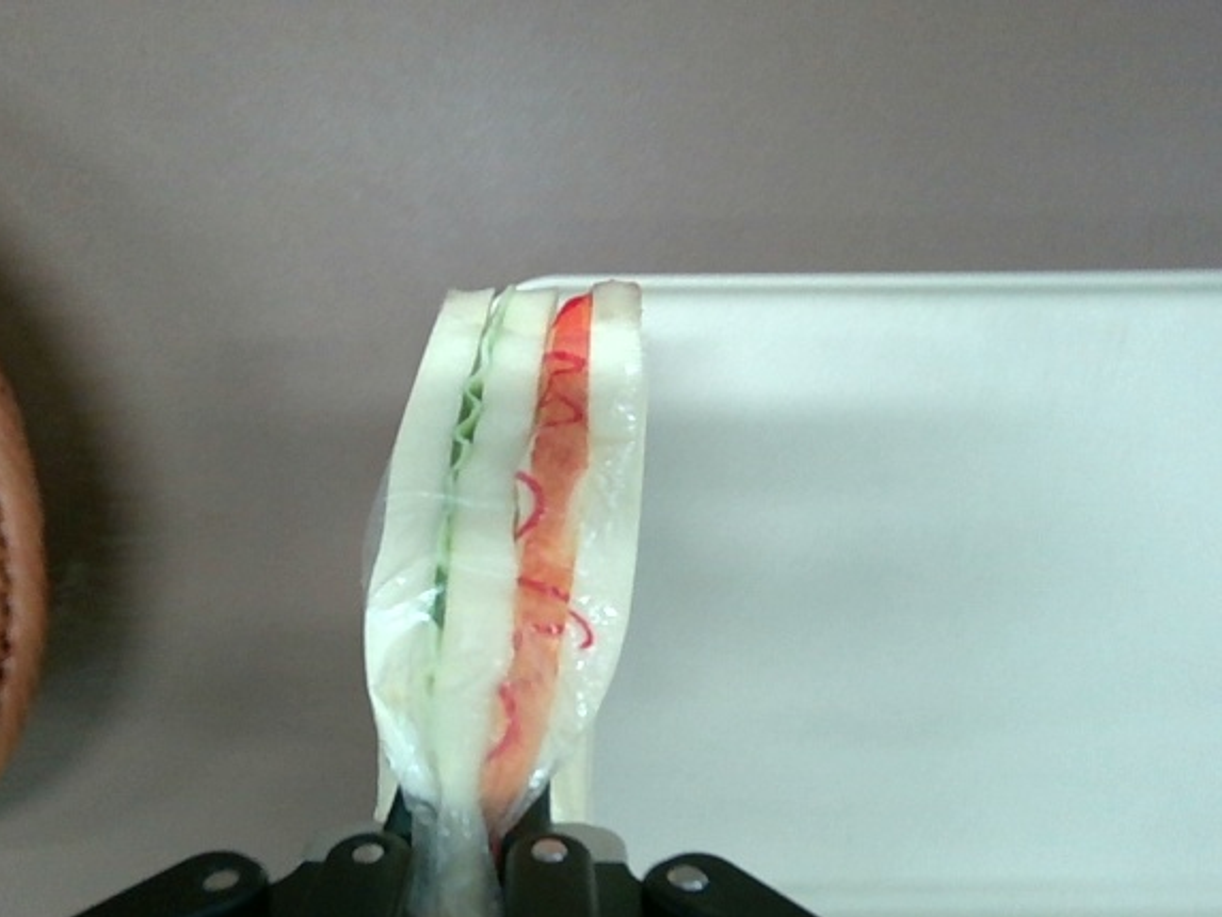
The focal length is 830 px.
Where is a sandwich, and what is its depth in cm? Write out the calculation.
Pixel: (508, 576)
Edges: (365, 637), (617, 662)
Apparent size = √((617 − 365)² + (662 − 637)²) = 253 px
Real size ≈ 4.3 cm
Distance = focal length × real size / apparent size = 830 × 4.3 / 253 = 14.1 cm
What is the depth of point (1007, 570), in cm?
30.8
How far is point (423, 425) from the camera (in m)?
0.161
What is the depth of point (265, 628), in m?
0.317
